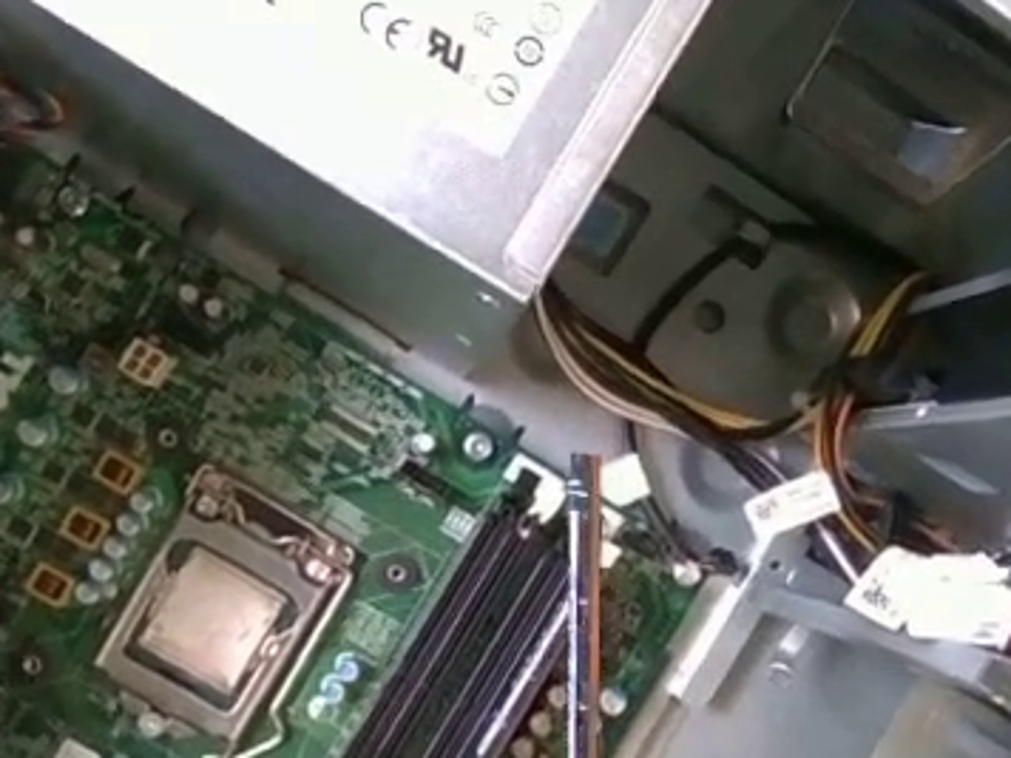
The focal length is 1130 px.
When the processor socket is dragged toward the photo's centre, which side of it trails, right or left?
left

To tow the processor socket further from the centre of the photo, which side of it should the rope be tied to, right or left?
left

